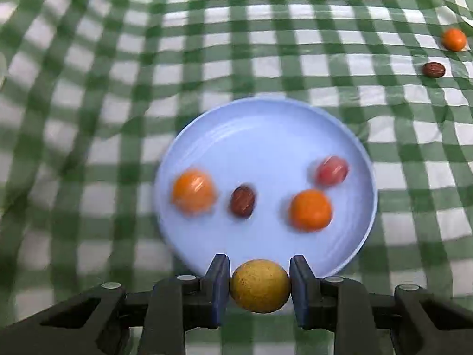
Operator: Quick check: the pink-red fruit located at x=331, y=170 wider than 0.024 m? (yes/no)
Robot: yes
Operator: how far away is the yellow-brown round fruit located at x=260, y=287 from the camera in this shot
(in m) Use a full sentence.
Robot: In this image, the depth of the yellow-brown round fruit located at x=260, y=287 is roughly 0.126 m.
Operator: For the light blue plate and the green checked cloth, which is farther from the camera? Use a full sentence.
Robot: Of the light blue plate and the green checked cloth, the one with the larger depth is the green checked cloth.
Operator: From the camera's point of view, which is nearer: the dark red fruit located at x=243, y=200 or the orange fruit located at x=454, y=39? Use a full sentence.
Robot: For the dark red fruit located at x=243, y=200 versus the orange fruit located at x=454, y=39, closer to the camera is the dark red fruit.
